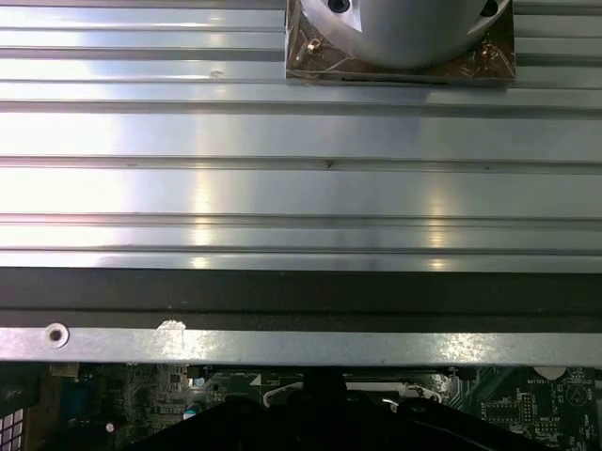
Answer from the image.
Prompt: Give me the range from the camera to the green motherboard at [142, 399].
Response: 21.7 cm from the camera.

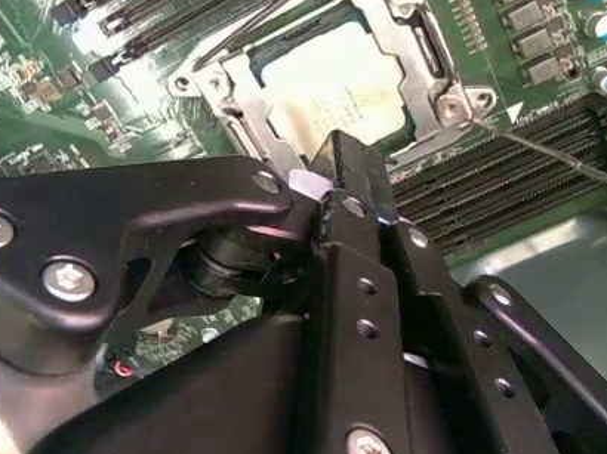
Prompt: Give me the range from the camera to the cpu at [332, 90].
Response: 20.4 cm from the camera.

